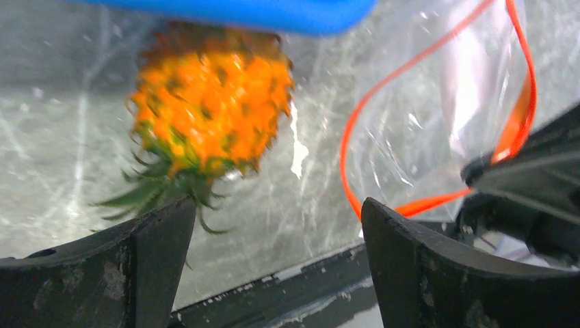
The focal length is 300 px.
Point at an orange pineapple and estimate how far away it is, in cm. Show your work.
Location: (210, 99)
Endpoints: (136, 110), (266, 149)
Apparent size = sqrt((266 - 136)^2 + (149 - 110)^2) = 136 px
Actual size: about 7.9 cm
Distance = focal length * actual size / apparent size = 300 * 7.9 / 136 = 17.4 cm
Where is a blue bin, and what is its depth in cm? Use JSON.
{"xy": [307, 17], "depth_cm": 13.9}
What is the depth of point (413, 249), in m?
0.09
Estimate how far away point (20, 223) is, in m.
0.21
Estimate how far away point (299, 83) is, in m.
0.28
